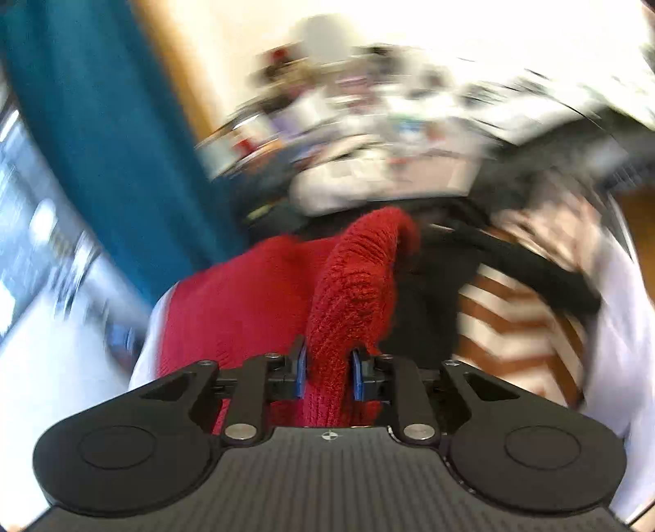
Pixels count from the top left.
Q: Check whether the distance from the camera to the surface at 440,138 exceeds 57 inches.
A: Nope
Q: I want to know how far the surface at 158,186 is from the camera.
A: 18.9 inches
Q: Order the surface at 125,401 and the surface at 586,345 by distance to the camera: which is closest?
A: The surface at 125,401
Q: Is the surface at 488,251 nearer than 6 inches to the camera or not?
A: Nope
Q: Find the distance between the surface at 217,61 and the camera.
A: 34.2 inches
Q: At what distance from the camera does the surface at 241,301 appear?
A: 12.6 inches
